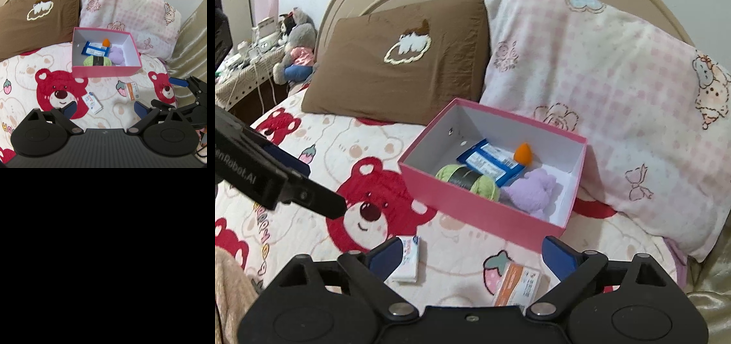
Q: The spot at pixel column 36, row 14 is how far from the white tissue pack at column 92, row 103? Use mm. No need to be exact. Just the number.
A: 487
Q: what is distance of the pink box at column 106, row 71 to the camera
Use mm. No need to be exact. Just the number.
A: 383
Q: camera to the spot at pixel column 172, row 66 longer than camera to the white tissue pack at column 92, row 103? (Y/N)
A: Y
